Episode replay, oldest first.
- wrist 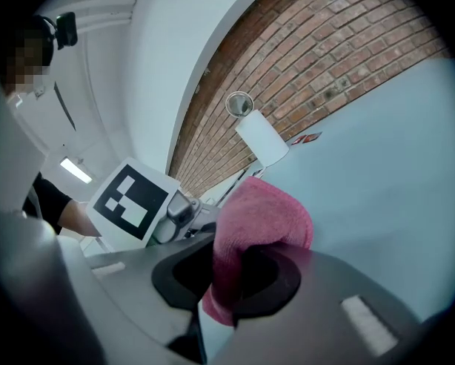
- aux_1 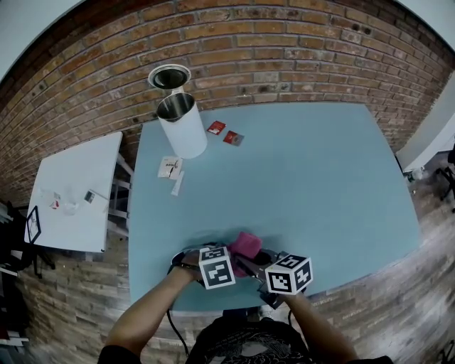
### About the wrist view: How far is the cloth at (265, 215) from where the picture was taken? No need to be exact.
roughly 3 inches

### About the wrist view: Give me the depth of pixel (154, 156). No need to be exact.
roughly 65 inches

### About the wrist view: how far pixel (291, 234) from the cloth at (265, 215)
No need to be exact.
roughly 1 inch

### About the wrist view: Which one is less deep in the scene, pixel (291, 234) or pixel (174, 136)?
pixel (291, 234)

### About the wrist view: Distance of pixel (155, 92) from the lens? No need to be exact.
roughly 28 inches

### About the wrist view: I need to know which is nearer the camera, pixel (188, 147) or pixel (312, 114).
pixel (312, 114)

